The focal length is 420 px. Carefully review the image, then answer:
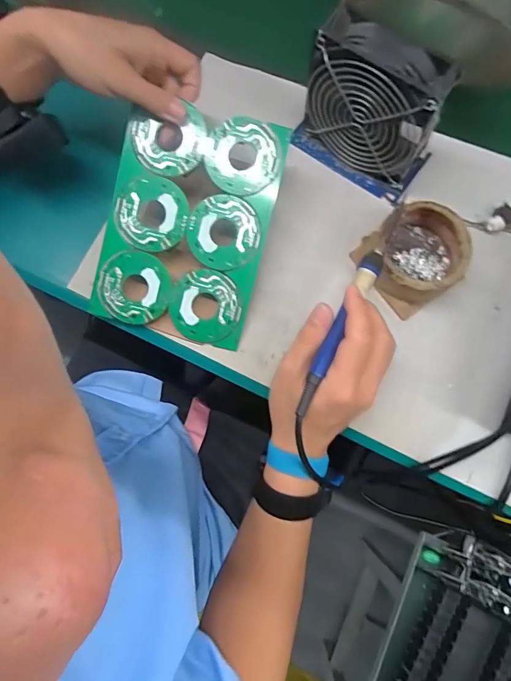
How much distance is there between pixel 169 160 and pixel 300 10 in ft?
0.973

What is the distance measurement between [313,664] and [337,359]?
38.79 inches

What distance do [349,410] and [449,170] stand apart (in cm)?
28.7

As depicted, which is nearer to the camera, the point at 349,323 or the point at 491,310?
the point at 349,323

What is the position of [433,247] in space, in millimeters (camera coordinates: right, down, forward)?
(176, -93, 413)

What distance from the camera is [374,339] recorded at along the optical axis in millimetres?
313

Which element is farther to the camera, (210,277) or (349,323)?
(210,277)

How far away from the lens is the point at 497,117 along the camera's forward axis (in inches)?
18.97

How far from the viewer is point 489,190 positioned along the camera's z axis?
0.422 meters

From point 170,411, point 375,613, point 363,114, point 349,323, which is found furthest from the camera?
point 375,613

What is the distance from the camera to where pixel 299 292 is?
16.28 inches

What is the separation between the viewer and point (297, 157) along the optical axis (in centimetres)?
45.2

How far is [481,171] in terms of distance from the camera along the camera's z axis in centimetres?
42.8

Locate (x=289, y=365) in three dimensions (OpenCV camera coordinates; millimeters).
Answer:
(28, 21, 338)

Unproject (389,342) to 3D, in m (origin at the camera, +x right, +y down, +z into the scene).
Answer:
(0.105, 0.002, 0.328)

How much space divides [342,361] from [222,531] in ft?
1.043

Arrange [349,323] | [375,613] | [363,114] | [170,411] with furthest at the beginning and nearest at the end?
1. [375,613]
2. [170,411]
3. [363,114]
4. [349,323]

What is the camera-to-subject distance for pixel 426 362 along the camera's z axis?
395 mm

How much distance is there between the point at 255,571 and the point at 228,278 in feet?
0.866

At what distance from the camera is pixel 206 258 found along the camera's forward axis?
394 millimetres

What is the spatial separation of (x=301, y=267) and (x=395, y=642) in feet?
1.786

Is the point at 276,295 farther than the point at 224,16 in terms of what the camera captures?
No

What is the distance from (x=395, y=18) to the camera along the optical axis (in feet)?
1.098
